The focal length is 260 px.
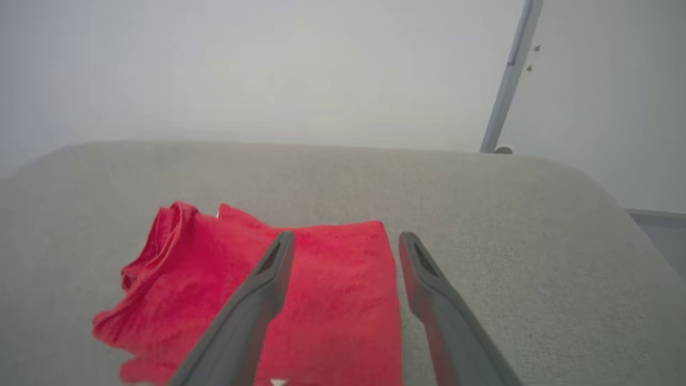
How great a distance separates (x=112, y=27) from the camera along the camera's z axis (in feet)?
1.84

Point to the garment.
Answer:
(322, 300)

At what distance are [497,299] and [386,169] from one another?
22.1 cm

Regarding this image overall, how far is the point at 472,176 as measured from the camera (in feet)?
1.21

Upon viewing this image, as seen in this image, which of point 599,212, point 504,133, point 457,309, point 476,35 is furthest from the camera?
point 504,133

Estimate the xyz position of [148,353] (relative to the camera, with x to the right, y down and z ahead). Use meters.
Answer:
(-0.131, 0.108, 0.174)

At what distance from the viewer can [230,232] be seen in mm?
218

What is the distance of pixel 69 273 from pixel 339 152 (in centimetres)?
37.2

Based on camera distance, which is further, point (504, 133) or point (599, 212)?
point (504, 133)

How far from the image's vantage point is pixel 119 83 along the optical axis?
2.152 ft

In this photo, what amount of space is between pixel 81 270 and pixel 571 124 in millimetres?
923

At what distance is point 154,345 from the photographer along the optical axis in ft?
0.57

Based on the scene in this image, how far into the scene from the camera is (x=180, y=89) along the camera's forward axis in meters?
0.65

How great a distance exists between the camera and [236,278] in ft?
0.65

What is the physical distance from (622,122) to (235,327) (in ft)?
2.86

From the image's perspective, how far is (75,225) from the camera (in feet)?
1.09

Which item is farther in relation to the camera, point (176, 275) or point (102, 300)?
point (102, 300)

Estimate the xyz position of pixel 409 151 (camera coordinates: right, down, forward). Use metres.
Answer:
(0.112, -0.068, 0.436)
